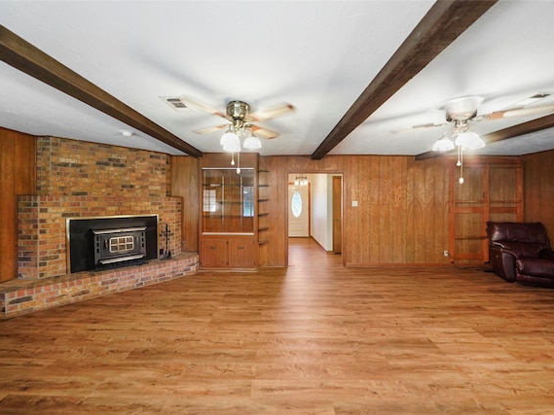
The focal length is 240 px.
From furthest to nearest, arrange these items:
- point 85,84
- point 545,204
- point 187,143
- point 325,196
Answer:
point 325,196 > point 545,204 > point 187,143 > point 85,84

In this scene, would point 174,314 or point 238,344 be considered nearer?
point 238,344

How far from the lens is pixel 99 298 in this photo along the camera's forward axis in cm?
332

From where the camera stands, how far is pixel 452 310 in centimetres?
302

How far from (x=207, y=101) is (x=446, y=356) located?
318 cm

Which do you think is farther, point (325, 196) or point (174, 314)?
point (325, 196)

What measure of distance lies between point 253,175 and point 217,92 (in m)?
2.76

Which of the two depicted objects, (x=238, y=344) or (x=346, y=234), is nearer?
(x=238, y=344)

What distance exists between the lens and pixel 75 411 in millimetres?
1591

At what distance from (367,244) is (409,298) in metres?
1.73

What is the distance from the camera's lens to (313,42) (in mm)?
1418

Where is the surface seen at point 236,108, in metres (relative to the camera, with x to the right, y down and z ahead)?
(-0.38, -0.91, 2.17)

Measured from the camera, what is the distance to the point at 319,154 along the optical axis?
4.29m

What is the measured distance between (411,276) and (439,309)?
1363 mm

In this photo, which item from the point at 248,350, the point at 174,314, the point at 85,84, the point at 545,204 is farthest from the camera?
the point at 545,204

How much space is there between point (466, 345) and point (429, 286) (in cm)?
167

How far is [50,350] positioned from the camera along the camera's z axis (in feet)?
7.21

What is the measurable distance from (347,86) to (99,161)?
387 centimetres

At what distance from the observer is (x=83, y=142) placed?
360 centimetres

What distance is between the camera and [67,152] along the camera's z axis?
347 cm

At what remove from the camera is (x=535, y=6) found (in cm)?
120

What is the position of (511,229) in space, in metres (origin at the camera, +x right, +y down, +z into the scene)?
(4.30, 0.41, 4.41)

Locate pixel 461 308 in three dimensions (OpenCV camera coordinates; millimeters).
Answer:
(2369, 1297, 3071)
